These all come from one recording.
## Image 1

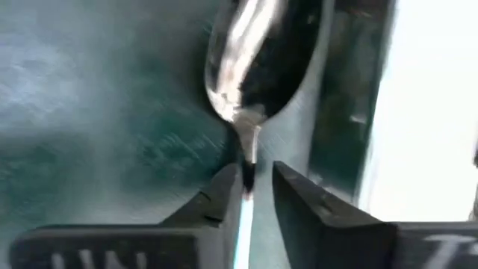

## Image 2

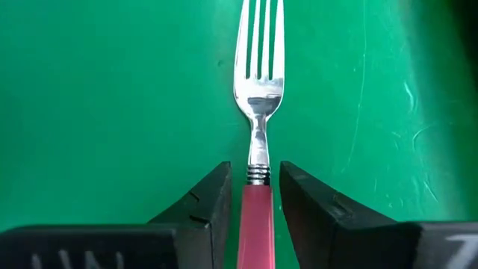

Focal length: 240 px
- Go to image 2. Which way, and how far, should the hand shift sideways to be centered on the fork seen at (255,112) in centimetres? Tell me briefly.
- About 0.2 cm to the left, I think.
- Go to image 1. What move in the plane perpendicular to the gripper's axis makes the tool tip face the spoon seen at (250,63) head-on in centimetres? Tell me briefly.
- Correction is 0.6 cm to the left and 4.8 cm up.
